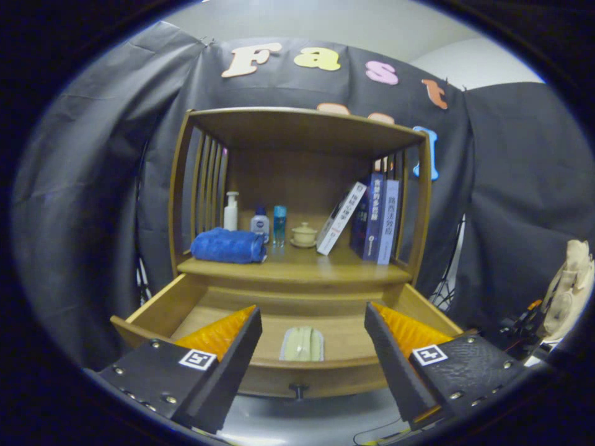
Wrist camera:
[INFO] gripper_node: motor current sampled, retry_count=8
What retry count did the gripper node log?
8 retries

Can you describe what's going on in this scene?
A two-jawed gripper with orange pads is facing a wooden cabinet with its drawer pulled open. The shelf above holds bottles, a blue cloth, a small lidded cup and some books. Dark fabric hangs behind it, decorated with colorful letters.

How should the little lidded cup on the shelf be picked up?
Grip it gently around the body and keep it upright so the lid doesn't slide off.

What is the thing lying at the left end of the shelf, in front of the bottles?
It is a rolled or folded blue cloth, probably a towel.

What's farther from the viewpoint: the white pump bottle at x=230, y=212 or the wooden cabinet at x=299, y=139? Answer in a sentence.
It would be the white pump bottle.

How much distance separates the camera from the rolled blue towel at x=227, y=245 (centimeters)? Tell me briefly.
Somewhere near 43.7 centimetres.

